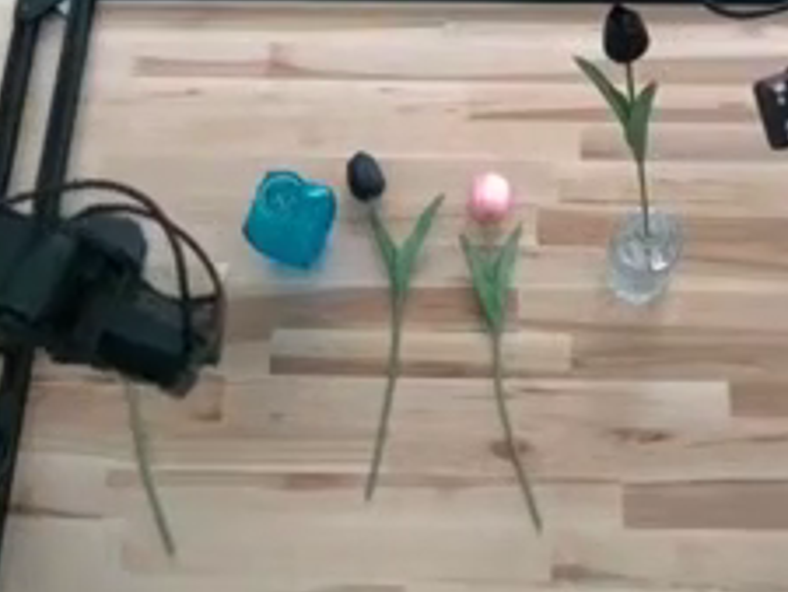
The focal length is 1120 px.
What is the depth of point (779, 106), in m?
0.848
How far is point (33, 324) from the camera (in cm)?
72.2
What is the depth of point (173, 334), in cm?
76.6
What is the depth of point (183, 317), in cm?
79.1
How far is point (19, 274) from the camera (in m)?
0.718
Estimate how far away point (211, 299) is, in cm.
89.9
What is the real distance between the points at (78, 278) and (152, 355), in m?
0.076
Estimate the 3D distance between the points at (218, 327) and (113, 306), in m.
0.133
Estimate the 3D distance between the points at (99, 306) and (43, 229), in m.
0.069
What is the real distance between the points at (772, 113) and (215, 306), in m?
0.463
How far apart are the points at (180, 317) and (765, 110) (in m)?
0.462
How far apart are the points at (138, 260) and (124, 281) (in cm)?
11.8
